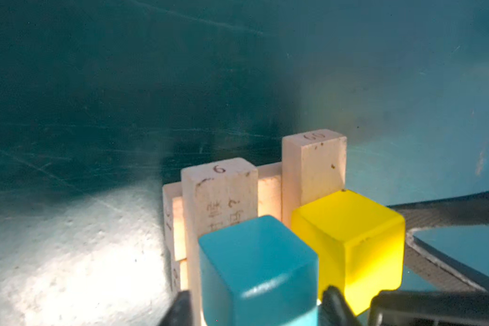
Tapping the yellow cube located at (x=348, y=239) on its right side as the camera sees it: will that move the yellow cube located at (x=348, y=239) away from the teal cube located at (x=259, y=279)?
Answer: no
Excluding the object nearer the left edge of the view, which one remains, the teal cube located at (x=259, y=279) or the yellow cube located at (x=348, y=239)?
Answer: the yellow cube
